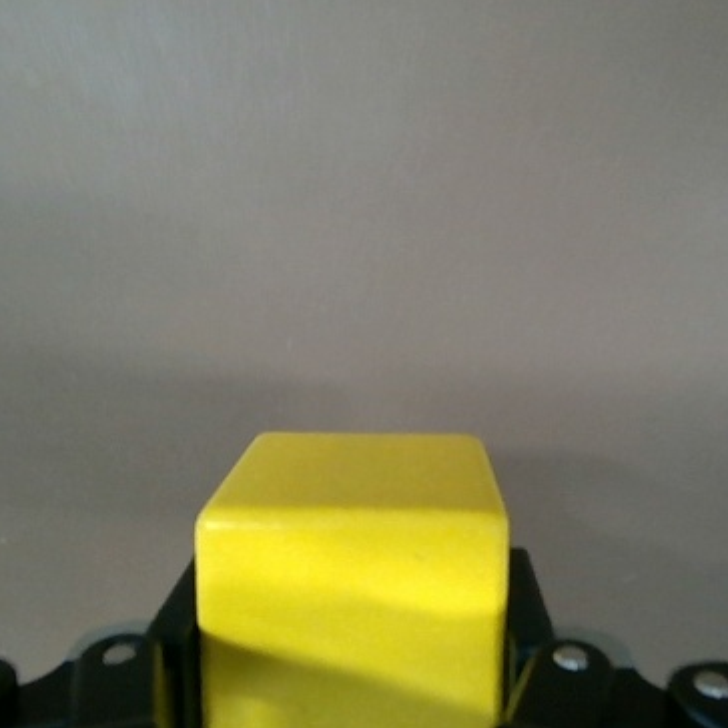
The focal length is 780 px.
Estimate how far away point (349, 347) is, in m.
0.236
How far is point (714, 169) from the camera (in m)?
0.225
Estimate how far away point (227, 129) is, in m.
0.230
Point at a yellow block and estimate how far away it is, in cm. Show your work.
Pixel: (355, 550)
Edge pixels: (199, 609), (504, 609)
Span in the image = 504 - 199 = 305 px
Real span ≈ 5.0 cm
Depth = focal length × real span / span in the image = 780 × 5.0 / 305 = 12.8 cm
